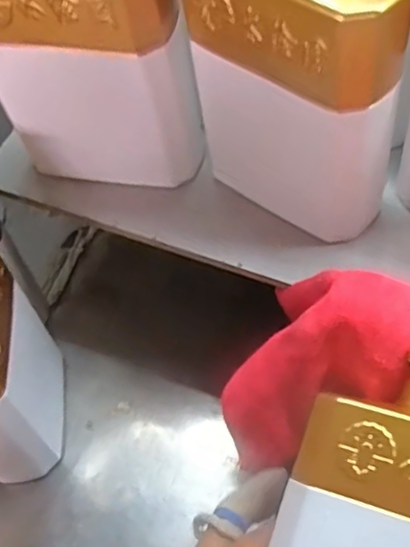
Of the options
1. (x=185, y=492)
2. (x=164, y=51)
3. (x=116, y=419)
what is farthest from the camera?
(x=116, y=419)

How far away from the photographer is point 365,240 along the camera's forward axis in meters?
0.351

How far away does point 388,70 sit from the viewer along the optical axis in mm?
281

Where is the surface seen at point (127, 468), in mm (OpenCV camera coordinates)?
(-54, 136, 392)

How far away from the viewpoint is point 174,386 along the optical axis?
1.463 feet

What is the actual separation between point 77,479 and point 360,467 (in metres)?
0.224

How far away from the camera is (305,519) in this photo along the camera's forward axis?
245mm

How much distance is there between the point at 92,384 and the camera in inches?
17.55

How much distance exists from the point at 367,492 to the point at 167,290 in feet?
0.955

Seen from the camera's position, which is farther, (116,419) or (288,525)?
(116,419)

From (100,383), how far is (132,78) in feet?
0.714

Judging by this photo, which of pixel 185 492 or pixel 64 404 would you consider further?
pixel 64 404

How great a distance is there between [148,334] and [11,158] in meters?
0.157

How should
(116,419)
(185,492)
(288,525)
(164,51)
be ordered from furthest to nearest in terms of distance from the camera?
1. (116,419)
2. (185,492)
3. (164,51)
4. (288,525)

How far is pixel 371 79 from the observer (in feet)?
0.902

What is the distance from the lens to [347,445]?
0.249 meters

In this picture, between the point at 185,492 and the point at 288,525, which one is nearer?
the point at 288,525

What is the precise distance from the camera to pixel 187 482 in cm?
38.4

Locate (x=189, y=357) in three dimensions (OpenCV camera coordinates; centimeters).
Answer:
(-1.2, 6.9, 46.6)

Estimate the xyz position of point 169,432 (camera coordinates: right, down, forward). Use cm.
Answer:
(-2.6, 11.5, 41.0)

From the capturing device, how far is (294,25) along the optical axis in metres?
0.268

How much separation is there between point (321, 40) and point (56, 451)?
0.302m

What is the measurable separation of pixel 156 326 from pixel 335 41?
282 mm
